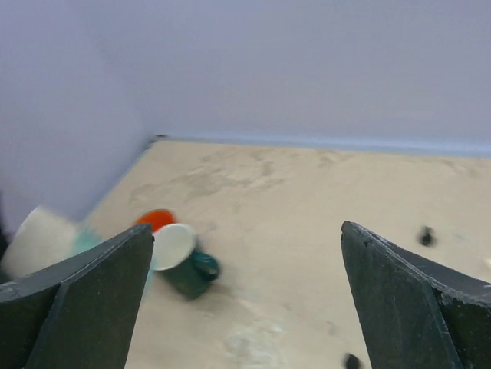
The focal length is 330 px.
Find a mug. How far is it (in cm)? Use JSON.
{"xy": [188, 268], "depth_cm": 49.3}
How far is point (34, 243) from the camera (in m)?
0.322
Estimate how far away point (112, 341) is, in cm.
10.4
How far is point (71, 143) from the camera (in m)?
0.822
